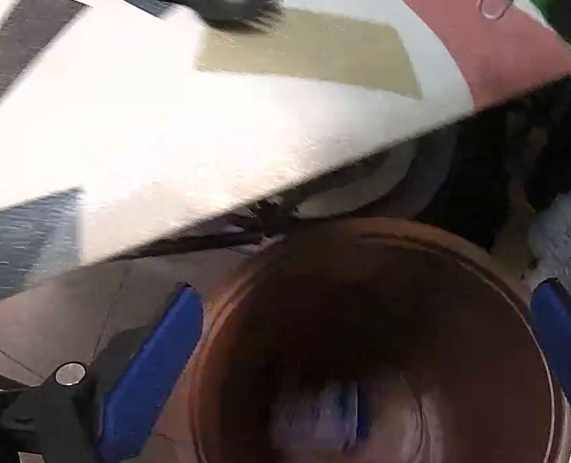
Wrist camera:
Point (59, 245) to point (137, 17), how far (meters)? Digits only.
0.107
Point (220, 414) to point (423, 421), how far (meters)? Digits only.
0.272
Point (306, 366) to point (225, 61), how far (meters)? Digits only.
0.374
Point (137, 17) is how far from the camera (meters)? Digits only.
0.168
